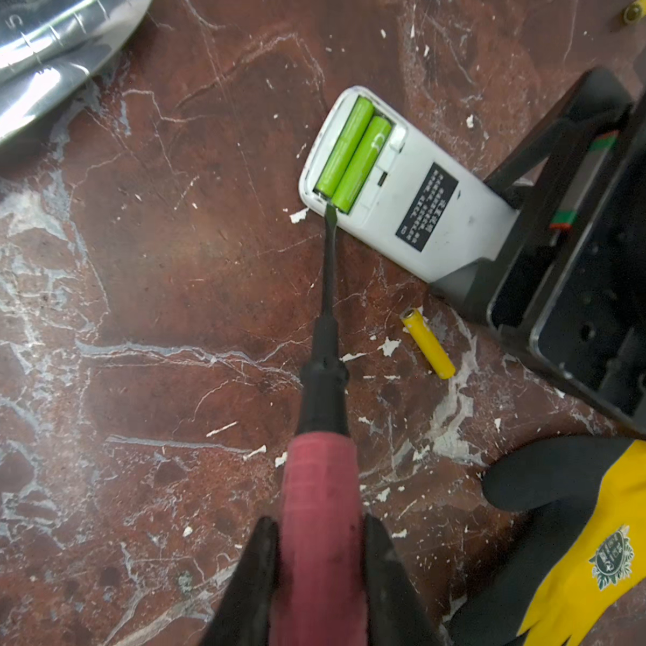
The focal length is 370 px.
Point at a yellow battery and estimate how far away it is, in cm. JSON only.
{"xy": [411, 317], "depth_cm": 19.8}
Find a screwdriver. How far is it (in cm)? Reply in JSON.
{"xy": [318, 613], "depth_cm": 7.2}
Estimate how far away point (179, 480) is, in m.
0.177
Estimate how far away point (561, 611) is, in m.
0.229
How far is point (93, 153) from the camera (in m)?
0.152
